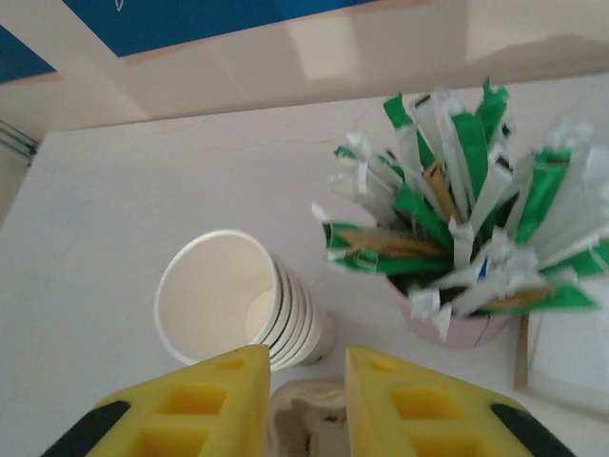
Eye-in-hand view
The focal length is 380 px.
How far back from the pink cup at (457, 324) is the point at (333, 30) along the optical axis, in inches? Roughly is fine. Reply in plain English.

It's 8 in deeper.

Looking at this photo, what's the depth of the point at (273, 330), in inches? Roughly is fine. Reply in plain English.

It's about 9 in away.

Please report the distance between the lens and the point at (420, 360). [inches] Roughly is fine. Reply in plain English.

14 in.

Camera distance of the point at (237, 188), in inches? Roughly is fine. Reply in plain English.

It's 20 in away.

From where this photo was taken, how far away is the point at (29, 254), in inches? Roughly is fine. Reply in plain English.

About 24 in.

Camera-to-point at (109, 326) range, in inches? Roughly is fine. Reply in plain English.

Around 20 in.

In this picture, how far from the camera is the point at (399, 194), in inches? Roughly is fine. Reply in plain English.

Close to 8 in.

